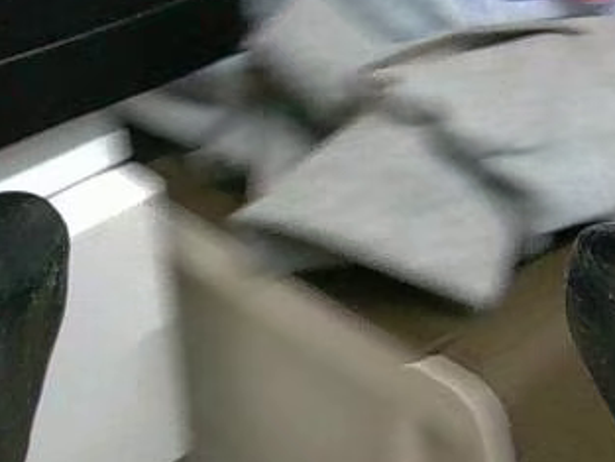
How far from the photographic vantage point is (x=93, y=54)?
0.283m

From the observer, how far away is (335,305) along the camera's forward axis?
262 mm

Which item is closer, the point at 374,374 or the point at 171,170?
the point at 374,374

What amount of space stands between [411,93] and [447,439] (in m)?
0.110

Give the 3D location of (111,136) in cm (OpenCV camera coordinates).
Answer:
(-7.9, -3.7, 31.4)

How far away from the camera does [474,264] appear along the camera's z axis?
253mm

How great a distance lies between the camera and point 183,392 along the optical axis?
366mm

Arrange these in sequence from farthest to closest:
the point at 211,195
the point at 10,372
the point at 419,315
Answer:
the point at 211,195, the point at 419,315, the point at 10,372

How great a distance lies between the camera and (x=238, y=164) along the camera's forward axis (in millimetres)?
310

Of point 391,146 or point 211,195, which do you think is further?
point 211,195

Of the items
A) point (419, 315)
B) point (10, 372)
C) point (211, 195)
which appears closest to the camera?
point (10, 372)

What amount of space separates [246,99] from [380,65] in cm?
5.4

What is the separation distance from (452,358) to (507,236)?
46mm

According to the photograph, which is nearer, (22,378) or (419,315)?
(22,378)

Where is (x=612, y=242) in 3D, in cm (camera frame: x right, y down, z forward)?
(3.6, 0.1, 9.6)

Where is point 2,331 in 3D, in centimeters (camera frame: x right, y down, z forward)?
(-2.9, 1.0, 7.5)

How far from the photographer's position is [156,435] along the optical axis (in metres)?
0.373

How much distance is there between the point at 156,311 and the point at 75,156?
0.245 ft

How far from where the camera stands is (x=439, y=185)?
0.854 feet

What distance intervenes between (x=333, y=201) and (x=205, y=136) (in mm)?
90

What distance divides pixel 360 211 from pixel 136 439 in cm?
17.7

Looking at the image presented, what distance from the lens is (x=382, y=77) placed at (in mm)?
276

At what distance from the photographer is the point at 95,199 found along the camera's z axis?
0.987ft
